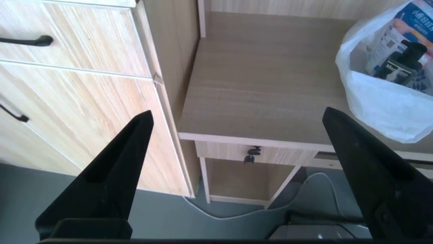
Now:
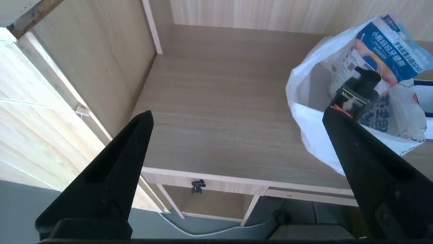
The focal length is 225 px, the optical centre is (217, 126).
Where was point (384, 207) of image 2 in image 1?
on the gripper
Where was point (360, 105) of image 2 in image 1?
[405, 75]
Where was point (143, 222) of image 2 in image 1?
[167, 207]
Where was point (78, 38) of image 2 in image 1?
[162, 12]
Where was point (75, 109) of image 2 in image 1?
[153, 78]
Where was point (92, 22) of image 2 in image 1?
out of view
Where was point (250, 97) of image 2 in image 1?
[294, 74]
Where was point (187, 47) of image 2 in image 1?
[228, 32]
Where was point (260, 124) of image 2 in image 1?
[307, 97]
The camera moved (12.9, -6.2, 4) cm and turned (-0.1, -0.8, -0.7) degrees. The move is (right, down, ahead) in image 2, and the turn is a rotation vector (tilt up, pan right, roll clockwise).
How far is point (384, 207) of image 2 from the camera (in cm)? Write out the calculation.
In image 1: it moves with the camera, so can't triangulate
Depth ≈ 8.4 cm
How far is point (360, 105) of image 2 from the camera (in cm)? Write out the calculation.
In image 1: (405, 75)
Lens distortion: small
Corrected for the turn = (405, 75) rotated by (0.1, 0.8, 0.7) degrees = (411, 76)
Disparity in x = 411 − 360 = 51 px
Pixels from centre = 411 − 217 = 194 px
Depth = (focal length × move right − pixels from centre × move ahead) / disparity = (225 × 12.9 − 194 × 4) / 51 = (2902.5 − 776) / 51 = 2126.5 / 51 = 41.7 cm
